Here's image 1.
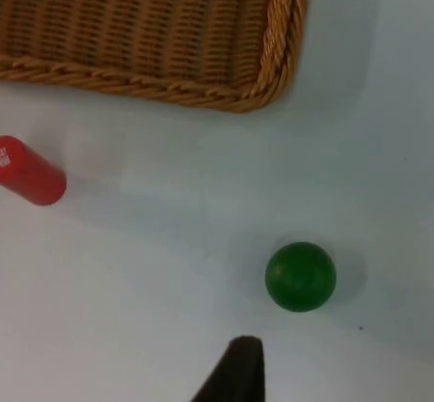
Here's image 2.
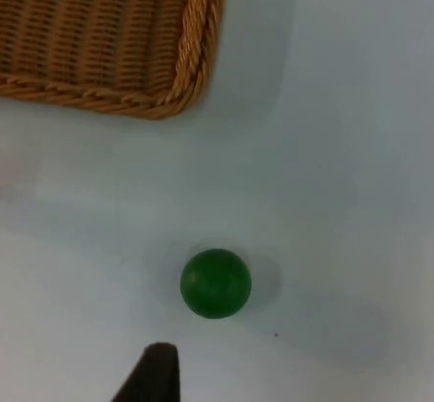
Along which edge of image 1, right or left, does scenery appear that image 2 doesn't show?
Left
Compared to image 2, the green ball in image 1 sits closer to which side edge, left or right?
Right
